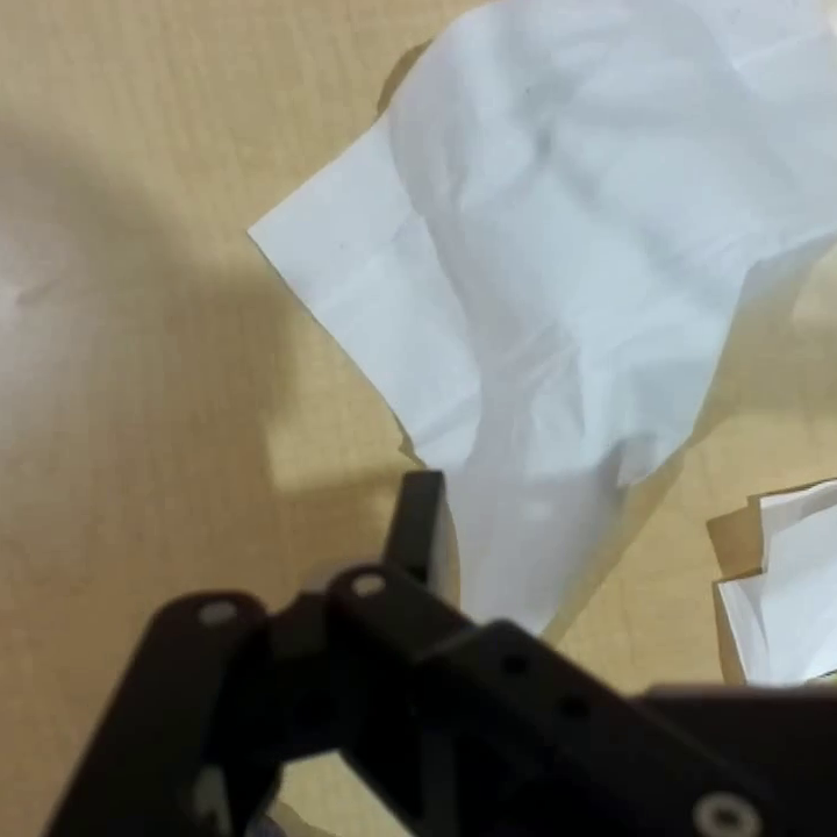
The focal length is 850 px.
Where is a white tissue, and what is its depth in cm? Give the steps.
Location: (606, 164)
Edge pixels: (406, 80), (710, 377)
Apparent size = √((710 − 406)² + (377 − 80)²) = 425 px
Real size ≈ 11.5 cm
Depth = focal length × real size / apparent size = 850 × 11.5 / 425 = 23.0 cm
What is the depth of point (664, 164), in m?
0.23
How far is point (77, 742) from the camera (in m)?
0.29
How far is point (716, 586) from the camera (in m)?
0.29
